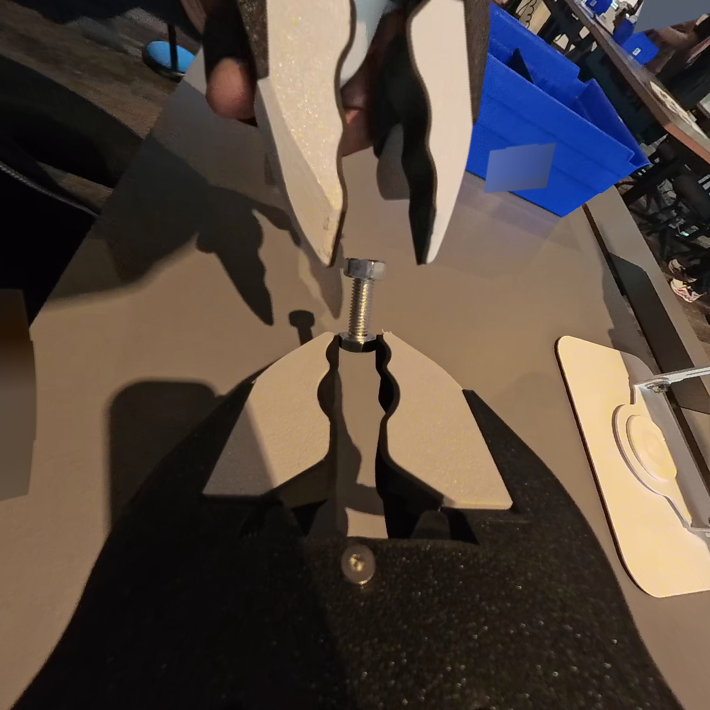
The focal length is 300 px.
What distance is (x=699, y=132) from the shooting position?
174.7 cm

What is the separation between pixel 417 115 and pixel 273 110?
0.190ft

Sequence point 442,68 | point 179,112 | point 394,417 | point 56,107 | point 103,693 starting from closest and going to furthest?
1. point 103,693
2. point 394,417
3. point 442,68
4. point 179,112
5. point 56,107

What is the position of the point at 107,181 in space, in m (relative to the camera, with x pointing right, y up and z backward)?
(-0.235, 0.165, -0.283)

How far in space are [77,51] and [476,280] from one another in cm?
190.6

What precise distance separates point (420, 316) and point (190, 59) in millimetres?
1938

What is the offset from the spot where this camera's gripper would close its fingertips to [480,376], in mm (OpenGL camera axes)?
(105, -26, -107)

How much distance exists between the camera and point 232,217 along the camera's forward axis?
219mm

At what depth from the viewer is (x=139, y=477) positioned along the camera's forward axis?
0.453 ft

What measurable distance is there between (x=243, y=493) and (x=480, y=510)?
0.05m

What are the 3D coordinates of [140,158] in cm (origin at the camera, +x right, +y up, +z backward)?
(-15.0, 13.7, -20.8)

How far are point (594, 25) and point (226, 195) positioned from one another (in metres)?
3.16

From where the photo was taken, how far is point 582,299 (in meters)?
0.38

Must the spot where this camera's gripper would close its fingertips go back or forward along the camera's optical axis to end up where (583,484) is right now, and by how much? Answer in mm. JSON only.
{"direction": "forward", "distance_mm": 102}

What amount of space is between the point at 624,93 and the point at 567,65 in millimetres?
2229

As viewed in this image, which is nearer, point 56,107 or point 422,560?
point 422,560

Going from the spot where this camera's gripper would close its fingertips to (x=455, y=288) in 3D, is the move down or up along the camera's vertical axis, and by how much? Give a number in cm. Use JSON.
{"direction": "up", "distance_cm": 5.6}

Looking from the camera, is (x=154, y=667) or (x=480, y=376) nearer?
(x=154, y=667)

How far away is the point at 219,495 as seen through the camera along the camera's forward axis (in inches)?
2.50

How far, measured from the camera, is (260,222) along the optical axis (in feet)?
0.74

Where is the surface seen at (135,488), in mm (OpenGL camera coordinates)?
(-100, -61, -136)

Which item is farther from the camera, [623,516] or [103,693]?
[623,516]

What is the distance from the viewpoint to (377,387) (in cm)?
20.8

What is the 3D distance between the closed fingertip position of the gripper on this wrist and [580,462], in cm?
24.4

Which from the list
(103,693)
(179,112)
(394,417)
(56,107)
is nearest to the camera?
(103,693)

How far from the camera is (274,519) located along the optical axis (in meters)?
0.06

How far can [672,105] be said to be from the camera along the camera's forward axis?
1.76 m
